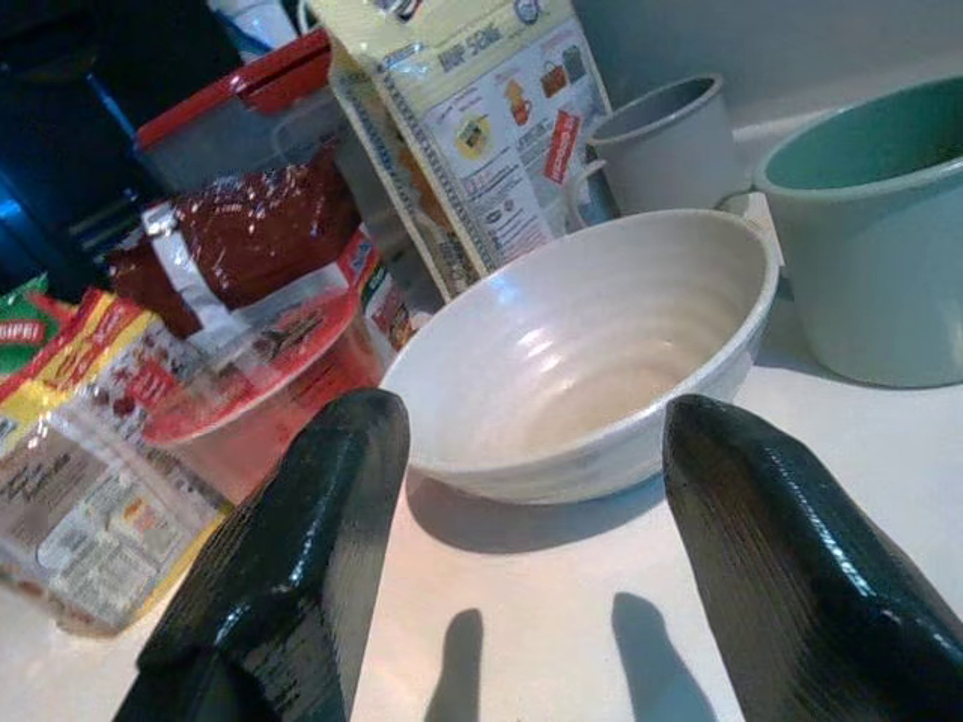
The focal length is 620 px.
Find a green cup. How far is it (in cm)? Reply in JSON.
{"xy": [874, 232], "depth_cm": 18.7}
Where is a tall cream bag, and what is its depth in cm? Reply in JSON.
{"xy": [473, 98], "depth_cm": 35.4}
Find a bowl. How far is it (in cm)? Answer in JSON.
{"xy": [536, 387], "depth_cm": 31.1}
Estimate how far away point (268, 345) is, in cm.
34.6
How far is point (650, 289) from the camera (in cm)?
28.1
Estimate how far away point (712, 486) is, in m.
0.085
